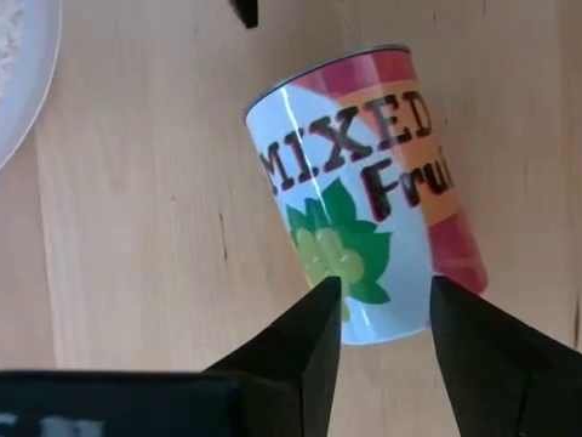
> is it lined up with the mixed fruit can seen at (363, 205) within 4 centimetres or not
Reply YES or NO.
YES.
